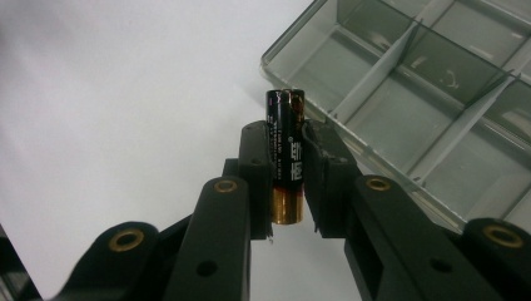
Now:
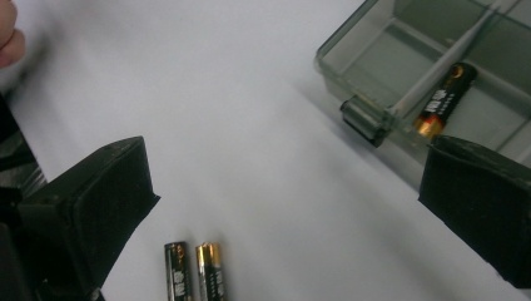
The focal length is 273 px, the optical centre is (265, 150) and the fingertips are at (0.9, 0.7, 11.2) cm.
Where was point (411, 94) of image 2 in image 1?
[350, 98]
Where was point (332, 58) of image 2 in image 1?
[279, 63]
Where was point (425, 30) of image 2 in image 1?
[365, 37]
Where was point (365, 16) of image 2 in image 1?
[307, 24]
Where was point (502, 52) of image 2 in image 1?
[428, 59]
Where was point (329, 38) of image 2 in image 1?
[275, 42]
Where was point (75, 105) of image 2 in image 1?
[15, 114]
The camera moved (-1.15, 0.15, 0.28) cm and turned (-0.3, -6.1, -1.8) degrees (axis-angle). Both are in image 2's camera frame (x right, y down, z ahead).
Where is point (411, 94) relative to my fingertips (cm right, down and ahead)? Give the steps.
Match in image 1: (350, 98)
Lens distortion: small
Without the rotation = (350, 98) rotated by (0.3, 6.1, 1.8) degrees = (385, 98)
Shift in x = 385 - 411 = -26 px
Pixels from centre = 385 - 265 = 120 px
Depth = (focal length · move right - pixels from centre · move ahead) / shift = (273 · (-1.15) - 120 · 0.28) / (-26) = (-313.95 - 33.6) / (-26) = -347.55 / (-26) = 13.4 cm
Right of the camera = (x - centre x) · depth / focal length = (411 - 265) · 13.4 / 273 = 7.2 cm
Down from the camera = (y - centre y) · depth / focal length = (94 - 150) · 13.4 / 273 = -2.7 cm
Offset = (right, down, depth) - fingertips = (7.2, -2.7, 13.4) - (0.9, 0.7, 11.2) = (6.3, -3.4, 2.2) cm
If I closed now, would that point be between the fingertips? no
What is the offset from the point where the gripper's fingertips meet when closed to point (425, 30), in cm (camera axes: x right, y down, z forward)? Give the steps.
Match in image 1: (365, 37)
Lens distortion: small
Without the rotation = (365, 37) rotated by (0.3, 6.1, 1.8) degrees = (403, 34)
Shift in x = 403 - 425 = -22 px
Pixels from centre = 403 - 265 = 138 px
Depth = (focal length · move right - pixels from centre · move ahead) / shift = (273 · (-1.15) - 138 · 0.28) / (-22) = (-313.95 - 38.64) / (-22) = -352.59 / (-22) = 16.0 cm
Right of the camera = (x - centre x) · depth / focal length = (425 - 265) · 16.0 / 273 = 9.4 cm
Down from the camera = (y - centre y) · depth / focal length = (30 - 150) · 16.0 / 273 = -7.0 cm
Offset = (right, down, depth) - fingertips = (9.4, -7.0, 16.0) - (0.9, 0.7, 11.2) = (8.5, -7.7, 4.8) cm
If I closed now, would that point be between the fingertips? no
